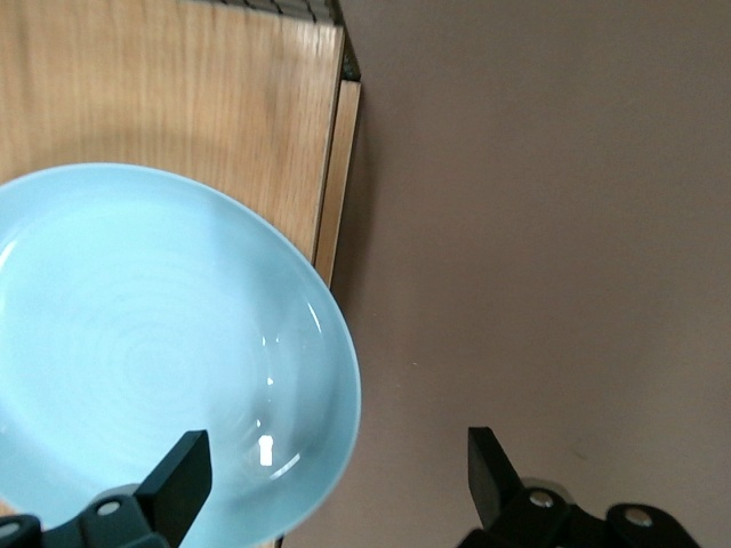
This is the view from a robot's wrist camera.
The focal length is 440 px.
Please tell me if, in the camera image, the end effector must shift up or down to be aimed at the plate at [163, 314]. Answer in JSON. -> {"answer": "up"}
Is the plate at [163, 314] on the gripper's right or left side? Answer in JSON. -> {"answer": "left"}
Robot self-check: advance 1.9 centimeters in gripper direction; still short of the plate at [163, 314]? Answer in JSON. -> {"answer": true}
